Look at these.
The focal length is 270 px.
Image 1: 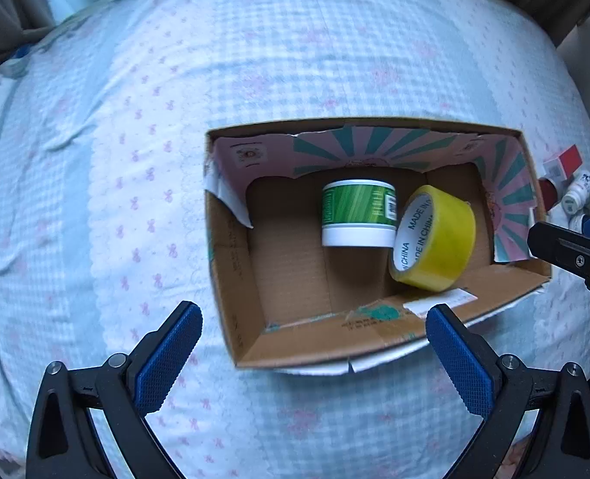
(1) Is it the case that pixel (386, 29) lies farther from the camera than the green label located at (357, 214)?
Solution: yes
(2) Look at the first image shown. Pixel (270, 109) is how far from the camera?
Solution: 27.4 centimetres
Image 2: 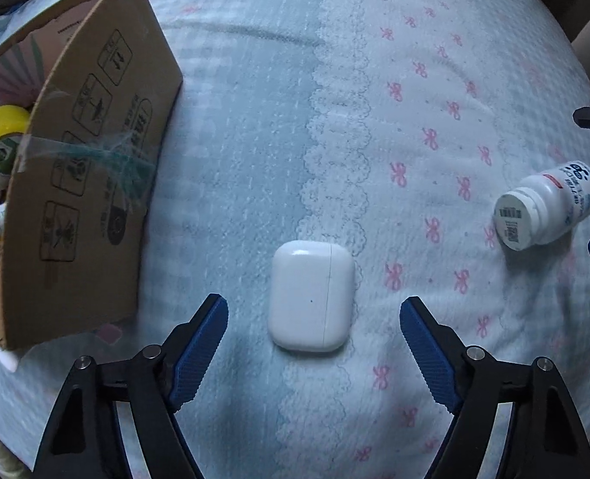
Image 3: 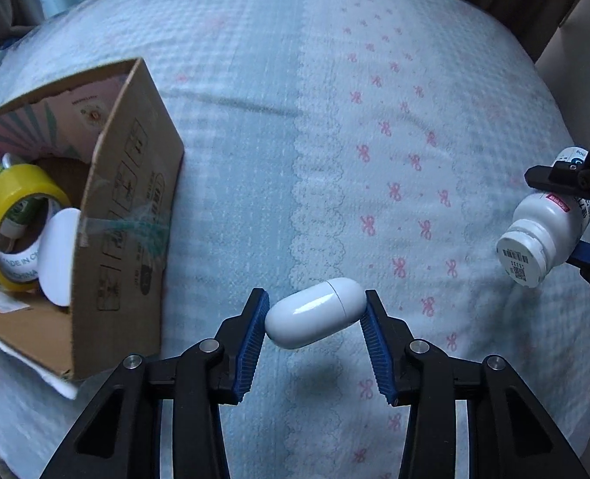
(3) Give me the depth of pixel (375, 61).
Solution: 22.5 centimetres
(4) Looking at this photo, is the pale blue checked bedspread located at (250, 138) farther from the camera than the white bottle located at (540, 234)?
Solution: yes
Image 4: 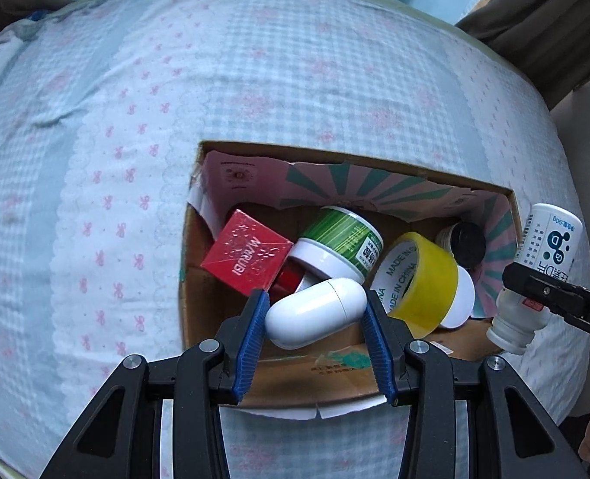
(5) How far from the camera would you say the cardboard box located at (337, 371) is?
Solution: 18.2 centimetres
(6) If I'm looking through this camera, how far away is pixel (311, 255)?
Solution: 20.0 centimetres
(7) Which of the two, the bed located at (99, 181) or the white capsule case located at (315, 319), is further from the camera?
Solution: the bed
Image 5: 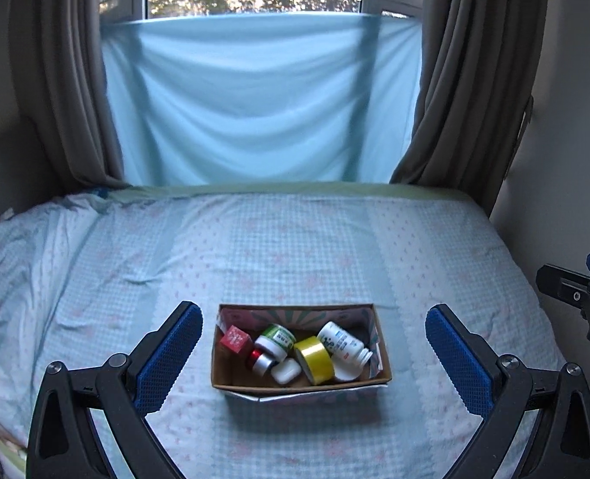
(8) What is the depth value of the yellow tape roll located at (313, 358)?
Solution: 43.4 centimetres
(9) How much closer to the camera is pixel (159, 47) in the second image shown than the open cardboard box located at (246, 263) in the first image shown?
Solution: 12.7 centimetres
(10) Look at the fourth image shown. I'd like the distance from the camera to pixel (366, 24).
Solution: 34.5 centimetres
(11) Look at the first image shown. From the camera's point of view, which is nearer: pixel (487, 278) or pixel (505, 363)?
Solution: pixel (505, 363)
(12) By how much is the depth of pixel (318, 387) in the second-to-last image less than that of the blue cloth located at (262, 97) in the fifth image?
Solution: 73.6 centimetres
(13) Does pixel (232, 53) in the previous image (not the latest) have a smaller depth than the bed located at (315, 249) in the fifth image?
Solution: yes
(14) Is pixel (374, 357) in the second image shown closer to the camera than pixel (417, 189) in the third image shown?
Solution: yes
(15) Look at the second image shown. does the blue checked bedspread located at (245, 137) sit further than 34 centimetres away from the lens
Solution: no
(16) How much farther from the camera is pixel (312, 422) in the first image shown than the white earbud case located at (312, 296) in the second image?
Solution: 12.2 centimetres
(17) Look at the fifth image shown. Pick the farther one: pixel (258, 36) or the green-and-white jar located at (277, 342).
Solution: pixel (258, 36)
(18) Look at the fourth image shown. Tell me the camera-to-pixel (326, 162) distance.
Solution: 18.3 centimetres
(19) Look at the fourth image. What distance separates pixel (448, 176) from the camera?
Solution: 19.6 centimetres
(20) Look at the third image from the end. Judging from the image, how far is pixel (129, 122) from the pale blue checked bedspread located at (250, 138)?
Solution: 10.5 centimetres
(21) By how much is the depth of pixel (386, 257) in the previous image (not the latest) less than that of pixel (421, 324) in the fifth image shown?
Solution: 30.0 centimetres
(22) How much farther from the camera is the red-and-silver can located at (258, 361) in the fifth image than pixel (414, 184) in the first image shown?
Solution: 19.1 centimetres
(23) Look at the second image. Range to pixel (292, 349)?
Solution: 13.3 centimetres
